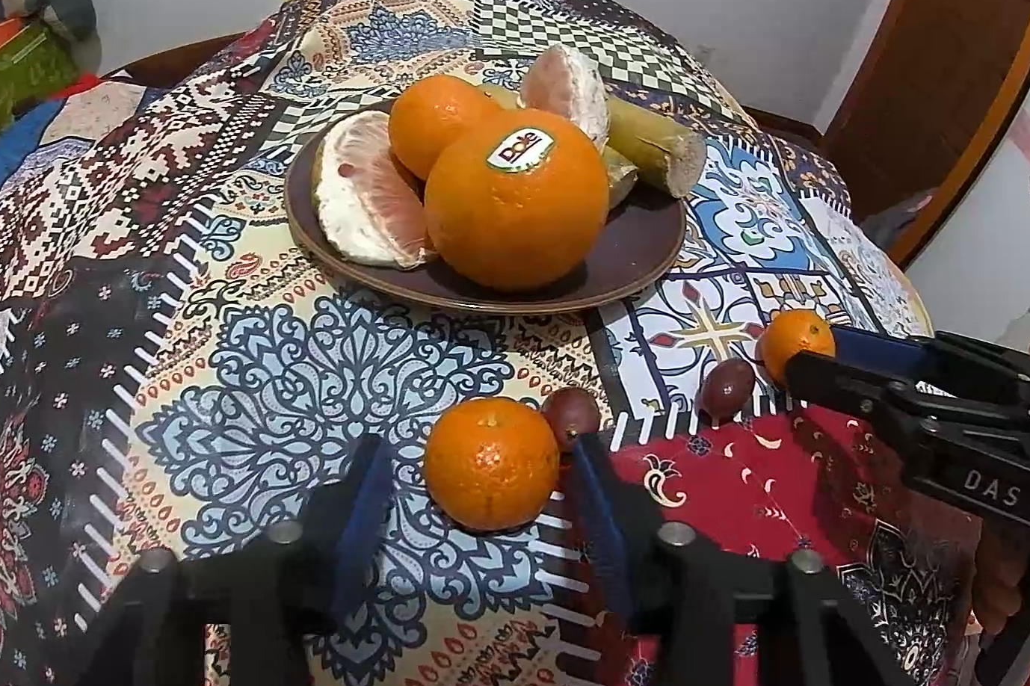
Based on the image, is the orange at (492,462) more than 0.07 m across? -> No.
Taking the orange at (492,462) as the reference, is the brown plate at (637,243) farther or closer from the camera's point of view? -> Farther.
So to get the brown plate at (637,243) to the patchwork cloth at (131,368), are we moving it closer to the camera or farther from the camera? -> Closer.
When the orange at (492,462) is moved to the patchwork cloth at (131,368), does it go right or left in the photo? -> Left.
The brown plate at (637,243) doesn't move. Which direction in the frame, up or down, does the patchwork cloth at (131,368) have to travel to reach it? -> Up.
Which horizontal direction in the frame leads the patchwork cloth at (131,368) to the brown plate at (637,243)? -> Right.
